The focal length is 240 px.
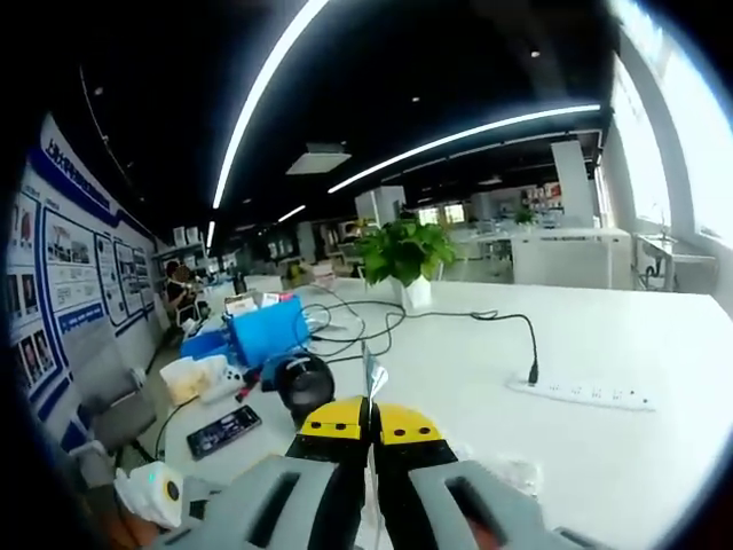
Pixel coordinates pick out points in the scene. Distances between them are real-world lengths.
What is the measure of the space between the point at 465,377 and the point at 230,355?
2.013 ft

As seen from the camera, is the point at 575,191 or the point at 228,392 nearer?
the point at 228,392

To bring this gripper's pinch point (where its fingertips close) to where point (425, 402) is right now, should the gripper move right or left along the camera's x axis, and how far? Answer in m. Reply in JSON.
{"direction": "right", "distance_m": 0.065}

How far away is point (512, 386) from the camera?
0.346 metres

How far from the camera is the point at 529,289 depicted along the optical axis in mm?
776

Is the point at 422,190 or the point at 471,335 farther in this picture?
the point at 422,190

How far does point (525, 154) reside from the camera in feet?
13.122

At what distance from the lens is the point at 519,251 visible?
90.8cm

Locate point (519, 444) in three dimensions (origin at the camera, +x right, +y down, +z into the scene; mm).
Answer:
(183, 213, 228)

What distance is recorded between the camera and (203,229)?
15.338 feet

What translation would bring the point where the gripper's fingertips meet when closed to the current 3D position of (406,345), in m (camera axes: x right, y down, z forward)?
(0.053, 0.102, 0.464)

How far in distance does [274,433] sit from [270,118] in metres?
3.253

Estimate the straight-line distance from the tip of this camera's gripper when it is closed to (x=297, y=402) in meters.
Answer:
0.250

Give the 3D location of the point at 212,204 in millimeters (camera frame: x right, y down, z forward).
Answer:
(-3821, -1779, 4351)

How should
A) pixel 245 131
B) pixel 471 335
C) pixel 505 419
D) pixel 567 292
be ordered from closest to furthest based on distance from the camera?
pixel 505 419, pixel 471 335, pixel 567 292, pixel 245 131

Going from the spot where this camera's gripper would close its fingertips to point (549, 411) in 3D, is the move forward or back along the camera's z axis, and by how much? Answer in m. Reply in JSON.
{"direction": "forward", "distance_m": 0.131}

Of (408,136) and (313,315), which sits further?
(408,136)

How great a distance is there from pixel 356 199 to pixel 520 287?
16.942 ft

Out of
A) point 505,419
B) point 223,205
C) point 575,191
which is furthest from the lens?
point 223,205

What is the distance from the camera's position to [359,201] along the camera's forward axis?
214.52 inches

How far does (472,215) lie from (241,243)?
539.8 cm

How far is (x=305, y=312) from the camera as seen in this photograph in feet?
3.400

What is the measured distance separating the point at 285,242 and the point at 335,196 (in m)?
1.616

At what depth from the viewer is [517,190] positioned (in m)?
4.368

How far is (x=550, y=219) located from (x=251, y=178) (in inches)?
230.75

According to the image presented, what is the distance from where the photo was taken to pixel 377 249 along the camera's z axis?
772 mm

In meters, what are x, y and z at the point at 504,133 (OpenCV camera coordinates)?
(2.312, -2.781, 3.464)
